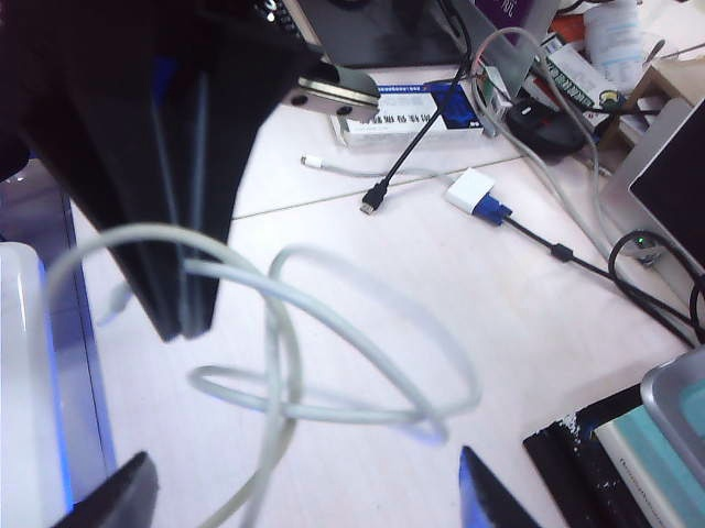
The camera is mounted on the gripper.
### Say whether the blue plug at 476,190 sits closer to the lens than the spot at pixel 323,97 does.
no

